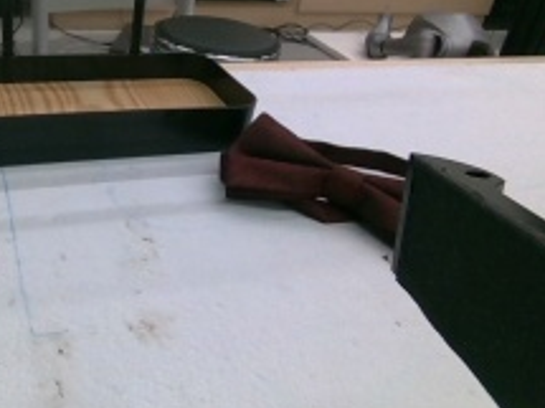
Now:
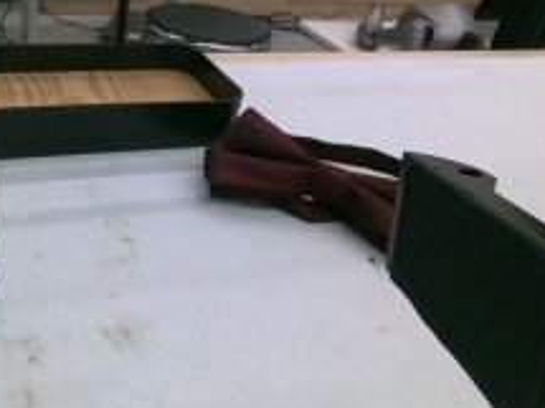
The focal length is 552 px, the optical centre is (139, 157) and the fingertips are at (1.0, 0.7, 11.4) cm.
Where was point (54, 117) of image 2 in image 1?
[73, 124]
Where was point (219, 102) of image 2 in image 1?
[233, 108]
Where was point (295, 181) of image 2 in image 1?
[309, 183]
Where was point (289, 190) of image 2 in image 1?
[303, 192]
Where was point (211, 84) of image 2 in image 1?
[225, 91]
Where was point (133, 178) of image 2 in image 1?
[151, 182]
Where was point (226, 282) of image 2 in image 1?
[245, 279]
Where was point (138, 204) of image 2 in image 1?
[156, 206]
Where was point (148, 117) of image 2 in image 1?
[164, 124]
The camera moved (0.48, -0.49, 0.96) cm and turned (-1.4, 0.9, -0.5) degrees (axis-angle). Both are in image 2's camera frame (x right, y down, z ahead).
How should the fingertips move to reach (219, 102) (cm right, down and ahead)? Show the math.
Same point in image 1: (233, 108)
Lens distortion: small
Corrected for the turn = (233, 108) rotated by (1.4, -0.9, 0.5) degrees = (225, 95)
Disparity in y = 95 - 102 = -7 px, too small to triangulate
Estimated depth ~ 31.9 cm
Right of the camera = (x - centre x) * depth / focal length = (219 - 139) * 31.9 / 552 = 4.6 cm
Down from the camera = (y - centre y) * depth / focal length = (102 - 157) * 31.9 / 552 = -3.2 cm
Offset = (right, down, depth) - fingertips = (4.6, -3.2, 31.9) - (1.0, 0.7, 11.4) = (3.6, -3.9, 20.5) cm
Would closing now pinch that exact spot? no
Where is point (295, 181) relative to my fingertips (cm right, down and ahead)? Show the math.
Same point in image 1: (309, 183)
Lens distortion: small
Corrected for the turn = (309, 183) rotated by (1.4, -0.9, 0.5) degrees = (299, 171)
Disparity in y = 171 - 181 = -10 px
Pixels from centre = 171 - 157 = 14 px
Depth = (focal length * move down - pixels from centre * move ahead) / disparity = (552 * (-0.49) - 14 * 0.96) / (-10) = (-270.48 - 13.44) / (-10) = -283.92 / (-10) = 28.4 cm
Right of the camera = (x - centre x) * depth / focal length = (295 - 139) * 28.4 / 552 = 8.0 cm
Down from the camera = (y - centre y) * depth / focal length = (181 - 157) * 28.4 / 552 = 1.2 cm
Offset = (right, down, depth) - fingertips = (8.0, 1.2, 28.4) - (1.0, 0.7, 11.4) = (7.0, 0.5, 17.0) cm
Would closing now pinch that exact spot? no
